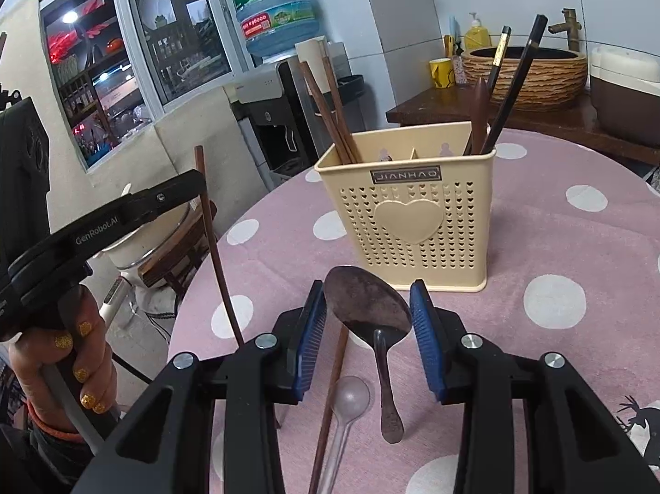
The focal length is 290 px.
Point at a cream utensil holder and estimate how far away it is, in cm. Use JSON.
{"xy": [415, 214], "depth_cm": 22.7}
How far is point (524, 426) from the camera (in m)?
0.150
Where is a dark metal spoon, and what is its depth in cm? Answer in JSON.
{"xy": [366, 304], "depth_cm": 11.8}
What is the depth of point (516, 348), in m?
0.208
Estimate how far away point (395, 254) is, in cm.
27.1
